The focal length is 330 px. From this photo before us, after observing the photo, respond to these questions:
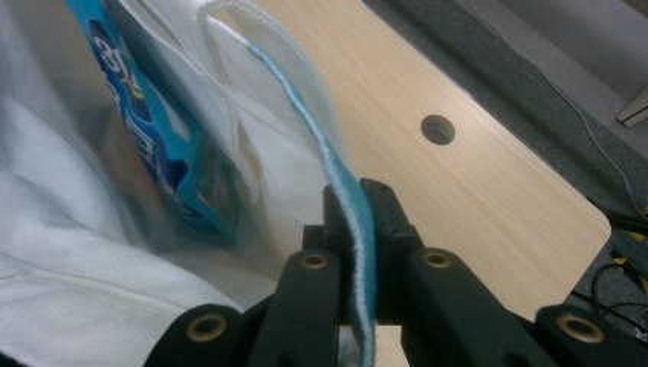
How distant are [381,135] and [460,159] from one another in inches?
4.43

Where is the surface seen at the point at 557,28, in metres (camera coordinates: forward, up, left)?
(1.800, 0.846, -1.276)

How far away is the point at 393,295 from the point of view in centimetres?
7.9

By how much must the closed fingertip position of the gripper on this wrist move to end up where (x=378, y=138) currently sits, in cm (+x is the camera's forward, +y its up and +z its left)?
(33.3, 6.6, -6.4)

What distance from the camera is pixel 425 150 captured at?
44.6 centimetres

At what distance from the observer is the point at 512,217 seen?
425mm

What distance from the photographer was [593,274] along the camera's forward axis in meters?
1.275

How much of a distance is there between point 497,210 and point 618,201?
4.836 feet

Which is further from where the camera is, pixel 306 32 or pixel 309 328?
pixel 306 32

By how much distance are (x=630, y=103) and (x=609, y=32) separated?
46.8 centimetres

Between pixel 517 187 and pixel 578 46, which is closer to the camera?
pixel 517 187

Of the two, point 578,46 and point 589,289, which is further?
point 578,46

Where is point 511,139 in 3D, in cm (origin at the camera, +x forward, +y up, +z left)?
(47.0, 6.1, -26.7)

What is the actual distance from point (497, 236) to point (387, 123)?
0.202 metres

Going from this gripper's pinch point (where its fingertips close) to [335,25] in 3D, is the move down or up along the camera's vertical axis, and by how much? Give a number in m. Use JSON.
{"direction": "up", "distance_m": 0.251}

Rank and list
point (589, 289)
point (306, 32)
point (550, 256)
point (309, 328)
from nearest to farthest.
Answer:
point (309, 328) → point (550, 256) → point (306, 32) → point (589, 289)

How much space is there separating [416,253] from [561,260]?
1.456 feet

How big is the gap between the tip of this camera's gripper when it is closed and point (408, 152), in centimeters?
35.0

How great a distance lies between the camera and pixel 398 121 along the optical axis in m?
0.458

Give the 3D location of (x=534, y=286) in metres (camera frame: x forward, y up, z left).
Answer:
(0.395, -0.124, -0.252)

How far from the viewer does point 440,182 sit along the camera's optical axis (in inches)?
16.99

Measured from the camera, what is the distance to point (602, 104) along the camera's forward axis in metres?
1.643

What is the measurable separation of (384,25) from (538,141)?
1345 mm

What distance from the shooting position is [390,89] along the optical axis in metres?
0.478

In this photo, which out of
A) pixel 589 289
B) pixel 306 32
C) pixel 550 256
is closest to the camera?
pixel 550 256

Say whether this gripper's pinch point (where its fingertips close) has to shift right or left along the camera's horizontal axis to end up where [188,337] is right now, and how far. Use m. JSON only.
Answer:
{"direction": "left", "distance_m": 0.031}

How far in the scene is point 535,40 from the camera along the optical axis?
5.783 ft
